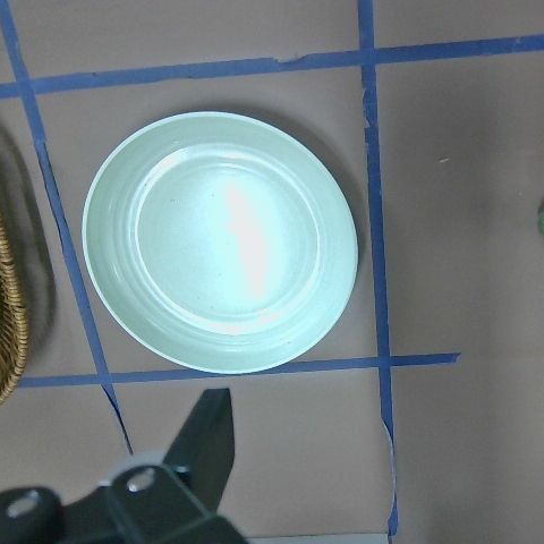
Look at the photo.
Find the distance between the plate at (x=219, y=232) and the camera. Use millimeters. Roughly is fine. Reply in plain English.
Looks like 394 mm.
Can I get the width of the plate at (x=219, y=232), in millimeters? Roughly is fine. Reply in plain English.
195 mm wide.
